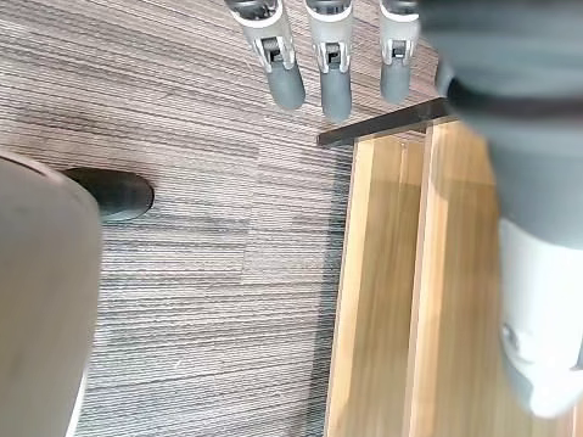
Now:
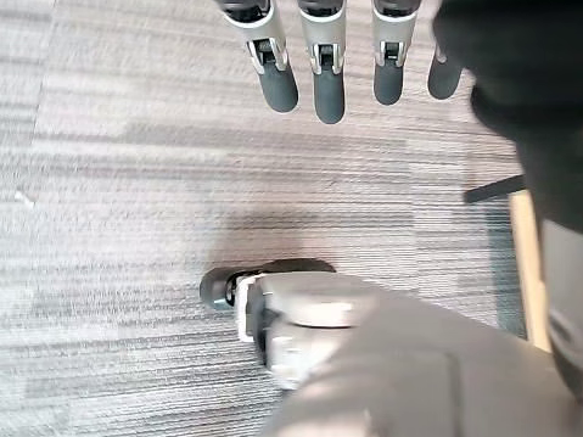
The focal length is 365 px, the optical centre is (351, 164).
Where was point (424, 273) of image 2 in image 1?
[258, 206]
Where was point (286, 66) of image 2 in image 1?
moved
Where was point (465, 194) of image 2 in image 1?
[319, 136]
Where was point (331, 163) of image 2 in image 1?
[170, 73]
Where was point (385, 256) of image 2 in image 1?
[217, 183]
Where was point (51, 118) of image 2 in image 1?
out of view
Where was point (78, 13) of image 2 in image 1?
out of view
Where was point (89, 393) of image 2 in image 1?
out of view
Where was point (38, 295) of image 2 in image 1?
out of view
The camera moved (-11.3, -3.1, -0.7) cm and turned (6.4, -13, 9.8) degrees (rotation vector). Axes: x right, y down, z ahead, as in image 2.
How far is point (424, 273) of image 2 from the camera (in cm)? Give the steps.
Match in image 1: (258, 206)
Lens distortion: small
With the camera's turn undone = (258, 206) rotated by (-6.4, 13, -9.8) degrees = (353, 254)
Shift in x = 353 - 424 = -71 px
Pixels from centre = 353 - 351 = 2 px
Depth = (focal length * move right - pixels from centre * move ahead) / shift = (365 * (-11.3) - 2 * (-0.7)) / (-71) = (-4124.5 - (-1.4)) / (-71) = -4123.1 / (-71) = 58.1 cm
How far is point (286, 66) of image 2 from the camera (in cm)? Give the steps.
Match in image 1: it moved, so can't triangulate
Estimated depth ≈ 16.1 cm
